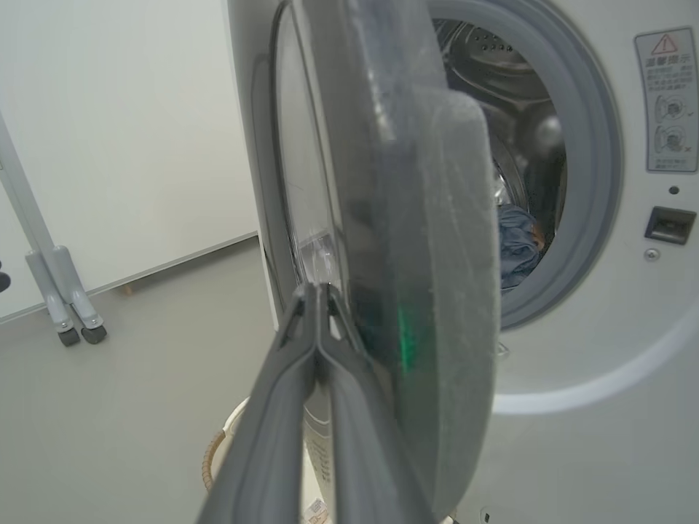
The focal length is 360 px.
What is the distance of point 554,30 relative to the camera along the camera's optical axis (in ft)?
0.776

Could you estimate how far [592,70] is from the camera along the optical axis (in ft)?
0.766

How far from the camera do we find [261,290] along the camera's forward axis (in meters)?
1.058

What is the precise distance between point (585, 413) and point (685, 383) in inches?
3.05

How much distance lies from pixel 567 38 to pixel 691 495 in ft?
1.082

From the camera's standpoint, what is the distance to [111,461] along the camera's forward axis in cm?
56.1

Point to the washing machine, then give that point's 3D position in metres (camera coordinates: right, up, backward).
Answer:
[638, 327], at (0.201, -0.046, -0.267)

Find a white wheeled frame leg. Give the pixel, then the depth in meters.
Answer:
(63, 292), 0.926 meters

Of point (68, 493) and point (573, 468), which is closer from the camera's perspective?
point (573, 468)

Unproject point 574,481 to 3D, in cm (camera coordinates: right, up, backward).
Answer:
(20.7, -20.3, -33.4)

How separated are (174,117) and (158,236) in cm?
35.2

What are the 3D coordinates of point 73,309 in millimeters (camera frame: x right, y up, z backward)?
(-814, -137, -951)

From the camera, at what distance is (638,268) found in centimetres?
25.9

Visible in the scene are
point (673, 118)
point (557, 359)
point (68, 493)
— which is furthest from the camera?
point (68, 493)

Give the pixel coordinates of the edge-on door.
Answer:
(420, 217)

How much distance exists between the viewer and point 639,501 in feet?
0.972

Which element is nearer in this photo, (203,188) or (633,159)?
(633,159)

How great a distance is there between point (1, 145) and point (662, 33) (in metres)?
1.173

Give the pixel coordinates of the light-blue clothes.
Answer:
[518,244]

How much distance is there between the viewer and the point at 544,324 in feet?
1.059

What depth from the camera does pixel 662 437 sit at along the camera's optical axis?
0.875 feet
